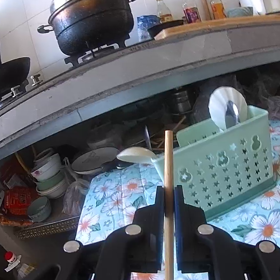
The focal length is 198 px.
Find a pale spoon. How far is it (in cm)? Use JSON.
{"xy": [135, 155], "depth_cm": 25.9}
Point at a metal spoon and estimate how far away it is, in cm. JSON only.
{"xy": [232, 114], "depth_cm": 27.5}
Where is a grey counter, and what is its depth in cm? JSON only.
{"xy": [136, 67], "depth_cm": 36.7}
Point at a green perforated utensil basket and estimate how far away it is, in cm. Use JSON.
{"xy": [220, 170], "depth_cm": 27.7}
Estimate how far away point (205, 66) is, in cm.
42.3
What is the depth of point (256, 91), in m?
0.73
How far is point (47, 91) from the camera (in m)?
0.34
